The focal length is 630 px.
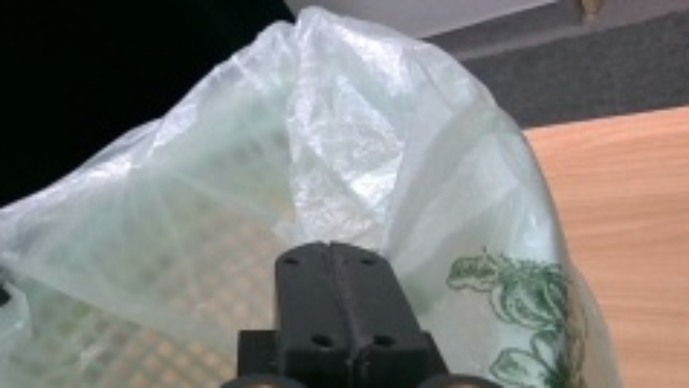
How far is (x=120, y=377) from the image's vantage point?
24.0cm

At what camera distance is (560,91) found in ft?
4.930

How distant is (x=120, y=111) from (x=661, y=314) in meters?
1.263

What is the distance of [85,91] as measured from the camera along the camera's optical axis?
134.6 centimetres

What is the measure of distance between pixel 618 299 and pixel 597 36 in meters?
1.272

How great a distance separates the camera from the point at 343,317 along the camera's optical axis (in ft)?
0.303

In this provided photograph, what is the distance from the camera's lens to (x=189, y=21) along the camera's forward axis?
153.5 centimetres

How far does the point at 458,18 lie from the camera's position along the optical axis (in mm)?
1691

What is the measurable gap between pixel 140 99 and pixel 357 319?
146.9 cm

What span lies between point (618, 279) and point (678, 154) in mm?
104

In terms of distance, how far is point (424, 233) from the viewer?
16.4cm

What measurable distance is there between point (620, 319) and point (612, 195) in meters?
0.108

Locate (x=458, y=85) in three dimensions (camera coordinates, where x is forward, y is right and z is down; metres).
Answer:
(0.187, 0.032, -0.030)

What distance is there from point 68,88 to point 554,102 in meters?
1.067

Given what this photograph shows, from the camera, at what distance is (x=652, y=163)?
48.1cm

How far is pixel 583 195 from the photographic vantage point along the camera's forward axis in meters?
0.502

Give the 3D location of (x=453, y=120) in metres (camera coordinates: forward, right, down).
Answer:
(0.178, 0.029, -0.020)

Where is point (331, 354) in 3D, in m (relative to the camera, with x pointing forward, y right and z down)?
(0.081, -0.002, 0.021)
